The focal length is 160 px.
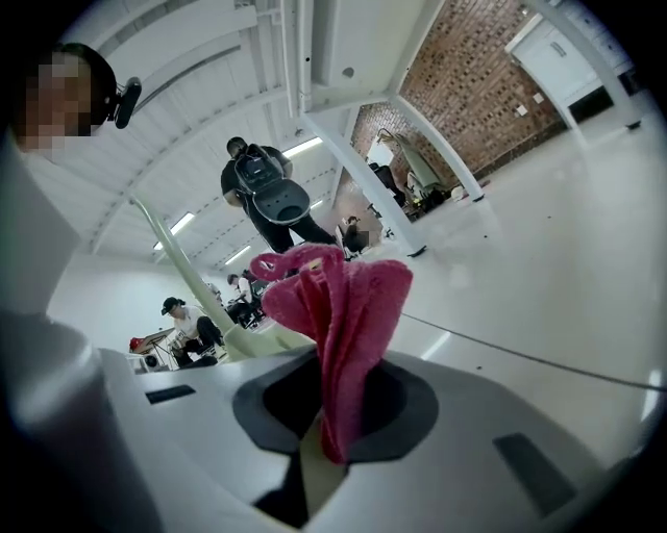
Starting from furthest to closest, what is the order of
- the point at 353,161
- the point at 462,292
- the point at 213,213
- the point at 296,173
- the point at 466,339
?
the point at 296,173, the point at 213,213, the point at 353,161, the point at 462,292, the point at 466,339

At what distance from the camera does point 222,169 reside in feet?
7.861

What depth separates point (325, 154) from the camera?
3970 mm

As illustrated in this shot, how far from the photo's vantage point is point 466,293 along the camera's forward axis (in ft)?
0.558

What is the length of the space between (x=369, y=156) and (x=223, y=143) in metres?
2.661

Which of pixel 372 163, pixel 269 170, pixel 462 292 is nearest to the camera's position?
pixel 462 292

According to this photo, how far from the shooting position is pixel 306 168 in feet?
13.450

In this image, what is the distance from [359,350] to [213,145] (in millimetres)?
3433

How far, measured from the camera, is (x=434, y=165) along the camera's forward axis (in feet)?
6.682

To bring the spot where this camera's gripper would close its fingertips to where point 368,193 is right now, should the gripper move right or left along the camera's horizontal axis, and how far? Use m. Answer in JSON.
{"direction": "right", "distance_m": 0.111}

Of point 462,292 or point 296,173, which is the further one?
point 296,173

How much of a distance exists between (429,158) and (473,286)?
2.890 meters

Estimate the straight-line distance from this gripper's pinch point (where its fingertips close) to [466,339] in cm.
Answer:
12.7

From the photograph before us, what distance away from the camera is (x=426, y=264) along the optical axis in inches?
13.83

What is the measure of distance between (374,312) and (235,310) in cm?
331.5

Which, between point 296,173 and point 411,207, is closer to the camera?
point 411,207

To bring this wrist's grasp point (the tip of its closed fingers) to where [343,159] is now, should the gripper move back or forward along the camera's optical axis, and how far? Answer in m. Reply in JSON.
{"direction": "forward", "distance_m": 0.374}

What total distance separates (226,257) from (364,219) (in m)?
5.338

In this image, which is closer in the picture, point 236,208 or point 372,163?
point 372,163

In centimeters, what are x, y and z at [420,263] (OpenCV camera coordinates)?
(22.2, -0.9, 39.0)

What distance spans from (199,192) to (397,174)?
4.108 m

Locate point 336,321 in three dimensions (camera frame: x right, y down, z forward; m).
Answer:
(0.000, 0.024, 0.067)

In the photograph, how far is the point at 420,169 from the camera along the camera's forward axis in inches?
72.28

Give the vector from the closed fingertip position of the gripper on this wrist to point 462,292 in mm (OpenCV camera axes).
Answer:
(176, -20, 71)

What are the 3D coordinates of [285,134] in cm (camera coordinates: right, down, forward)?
(-107.8, -274.6, 258.9)

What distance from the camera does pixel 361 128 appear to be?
8.972 ft

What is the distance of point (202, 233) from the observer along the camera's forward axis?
11.593 feet
